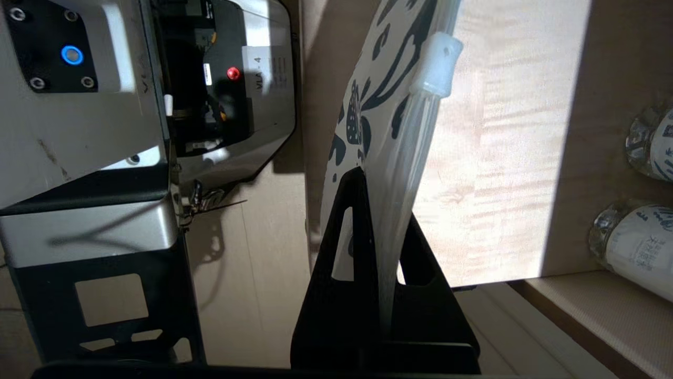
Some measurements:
sensor-to-spot at pixel 558,269 distance: 31 centimetres
farther from camera (the spot at pixel 222,136 vs the spot at pixel 627,86): The spot at pixel 222,136
distance camera to the spot at pixel 616,290: 28 centimetres
range to the spot at pixel 111,182: 31 centimetres
the spot at pixel 517,187 z distance from camera: 28 centimetres
distance from camera to the spot at pixel 608,110: 27 centimetres
